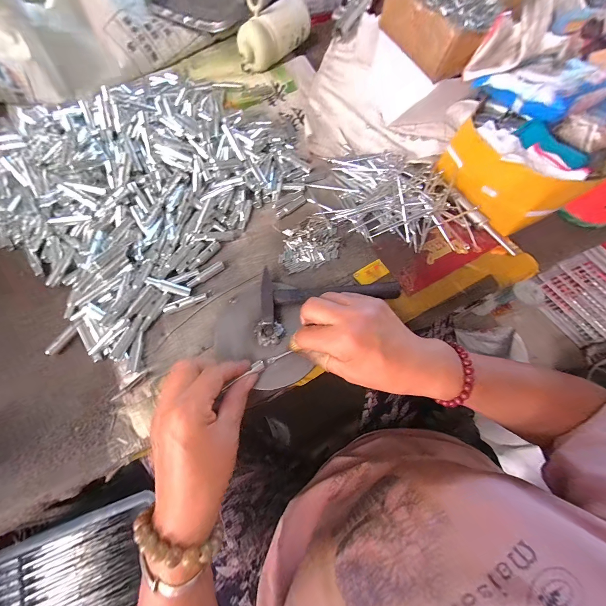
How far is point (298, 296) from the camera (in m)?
0.33
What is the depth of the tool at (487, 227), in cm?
39.0
